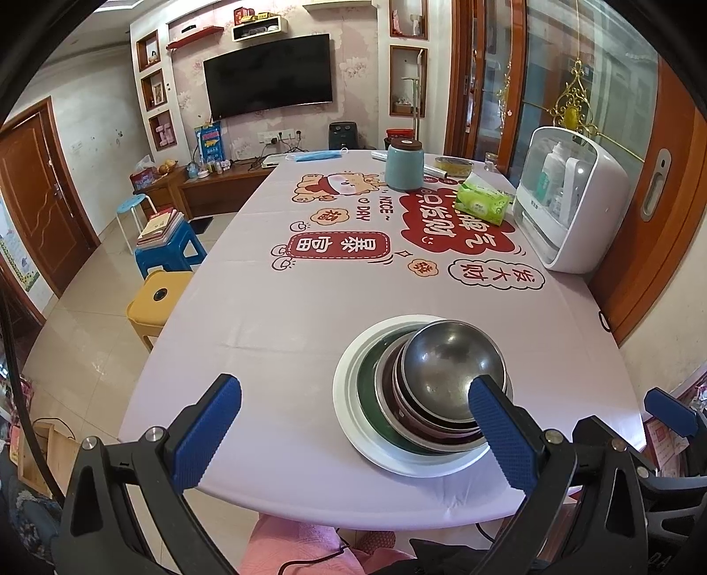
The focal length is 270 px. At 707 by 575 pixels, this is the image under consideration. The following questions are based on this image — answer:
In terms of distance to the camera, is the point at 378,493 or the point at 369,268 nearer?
the point at 378,493

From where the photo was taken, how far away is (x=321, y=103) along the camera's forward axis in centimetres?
175.4

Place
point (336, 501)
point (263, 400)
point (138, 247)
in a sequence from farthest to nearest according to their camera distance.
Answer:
1. point (138, 247)
2. point (263, 400)
3. point (336, 501)

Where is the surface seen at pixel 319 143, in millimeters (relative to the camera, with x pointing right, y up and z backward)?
(-278, 1353, -2054)

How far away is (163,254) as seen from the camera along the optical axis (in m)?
1.102

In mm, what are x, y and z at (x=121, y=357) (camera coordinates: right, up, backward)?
(-1427, -351, -1203)

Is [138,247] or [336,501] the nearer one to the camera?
[336,501]

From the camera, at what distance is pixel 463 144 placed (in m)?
1.453

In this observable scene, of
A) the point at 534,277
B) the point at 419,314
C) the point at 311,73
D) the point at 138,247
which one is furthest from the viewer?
the point at 311,73

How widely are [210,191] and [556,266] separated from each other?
8.071ft

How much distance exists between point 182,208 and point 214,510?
93.07 inches

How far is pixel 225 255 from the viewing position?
21.18 inches

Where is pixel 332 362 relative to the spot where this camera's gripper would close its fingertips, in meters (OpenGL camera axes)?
(-0.026, -0.050, -0.233)

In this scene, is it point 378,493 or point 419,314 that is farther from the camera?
point 419,314

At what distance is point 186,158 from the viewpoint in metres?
1.995

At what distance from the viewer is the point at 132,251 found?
196.0 centimetres

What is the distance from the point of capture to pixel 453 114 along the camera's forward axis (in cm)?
133.0

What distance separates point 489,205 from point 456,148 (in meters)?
1.231

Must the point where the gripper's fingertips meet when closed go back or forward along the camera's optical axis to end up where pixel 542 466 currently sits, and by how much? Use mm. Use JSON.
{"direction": "back", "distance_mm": 76}

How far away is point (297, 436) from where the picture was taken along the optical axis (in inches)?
11.56

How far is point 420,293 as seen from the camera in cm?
44.9

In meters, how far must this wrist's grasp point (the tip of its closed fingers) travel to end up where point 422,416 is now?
0.127

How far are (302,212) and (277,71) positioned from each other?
188.5cm

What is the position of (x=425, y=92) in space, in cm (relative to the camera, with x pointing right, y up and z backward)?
(56.8, 159.9, -158.9)

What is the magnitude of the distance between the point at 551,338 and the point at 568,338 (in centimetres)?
4.5

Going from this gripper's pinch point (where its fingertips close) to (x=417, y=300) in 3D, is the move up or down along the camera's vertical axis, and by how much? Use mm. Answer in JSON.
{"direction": "up", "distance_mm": 34}

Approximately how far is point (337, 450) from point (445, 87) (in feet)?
7.272
